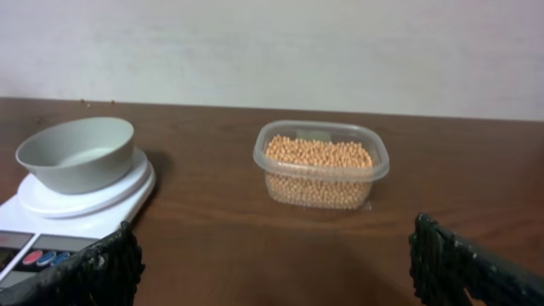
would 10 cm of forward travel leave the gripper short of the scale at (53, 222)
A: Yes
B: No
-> A: Yes
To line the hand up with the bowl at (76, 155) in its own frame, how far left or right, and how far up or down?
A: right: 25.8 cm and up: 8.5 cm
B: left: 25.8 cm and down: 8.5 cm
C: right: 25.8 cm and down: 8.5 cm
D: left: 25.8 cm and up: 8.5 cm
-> B: left: 25.8 cm and down: 8.5 cm
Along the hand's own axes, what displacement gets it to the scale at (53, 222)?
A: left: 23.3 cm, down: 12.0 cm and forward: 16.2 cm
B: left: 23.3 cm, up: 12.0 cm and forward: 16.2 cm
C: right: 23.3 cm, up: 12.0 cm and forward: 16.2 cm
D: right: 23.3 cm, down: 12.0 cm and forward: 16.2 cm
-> A: left: 23.3 cm, down: 12.0 cm and forward: 16.2 cm
